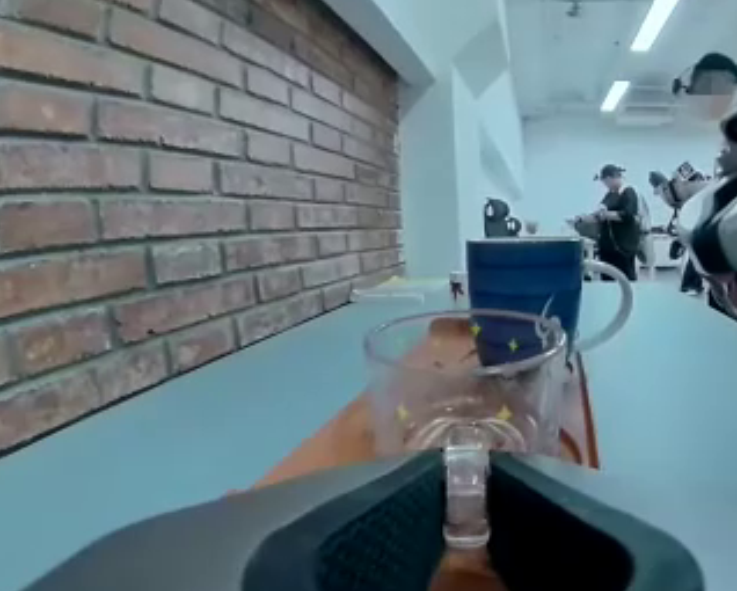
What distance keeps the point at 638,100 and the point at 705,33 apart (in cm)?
141.8

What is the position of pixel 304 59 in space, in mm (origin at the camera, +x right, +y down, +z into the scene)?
(-150, -476, 648)

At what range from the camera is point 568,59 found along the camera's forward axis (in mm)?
3040

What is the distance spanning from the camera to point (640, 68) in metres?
2.854

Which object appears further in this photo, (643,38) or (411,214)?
(643,38)

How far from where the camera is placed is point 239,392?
406 millimetres

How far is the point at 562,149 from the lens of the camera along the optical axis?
395.4cm

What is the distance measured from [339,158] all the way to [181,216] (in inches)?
16.96

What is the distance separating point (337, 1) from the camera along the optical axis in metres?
0.603

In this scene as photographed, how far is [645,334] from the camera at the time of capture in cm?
43.2

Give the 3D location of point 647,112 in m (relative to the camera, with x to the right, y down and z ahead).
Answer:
(3.552, -2.489, 3.333)

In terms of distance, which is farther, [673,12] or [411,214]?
[673,12]

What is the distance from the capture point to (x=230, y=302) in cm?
53.8

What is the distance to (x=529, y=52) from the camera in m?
3.068

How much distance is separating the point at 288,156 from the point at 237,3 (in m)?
0.279

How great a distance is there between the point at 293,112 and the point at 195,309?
406 mm

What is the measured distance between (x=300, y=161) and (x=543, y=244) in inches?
23.62

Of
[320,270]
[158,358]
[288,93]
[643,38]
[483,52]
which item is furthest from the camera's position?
[643,38]

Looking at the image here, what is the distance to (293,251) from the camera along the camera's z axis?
667mm

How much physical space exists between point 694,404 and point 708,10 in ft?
12.996

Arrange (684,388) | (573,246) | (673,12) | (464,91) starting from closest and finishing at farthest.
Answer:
(573,246), (684,388), (464,91), (673,12)

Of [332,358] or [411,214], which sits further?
[411,214]

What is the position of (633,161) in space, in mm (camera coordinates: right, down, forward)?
(3380, -1806, 3539)
